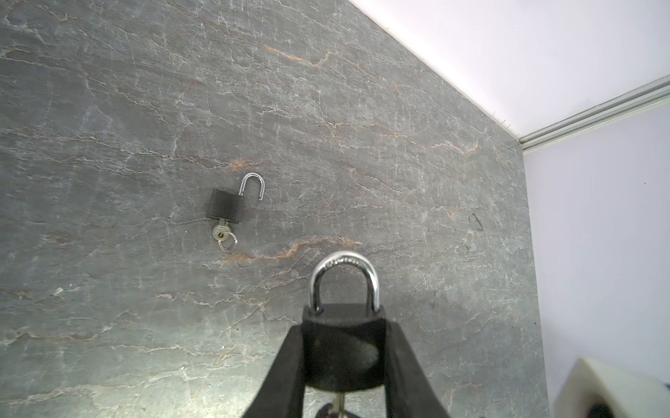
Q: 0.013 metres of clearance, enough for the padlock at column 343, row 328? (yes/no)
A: No.
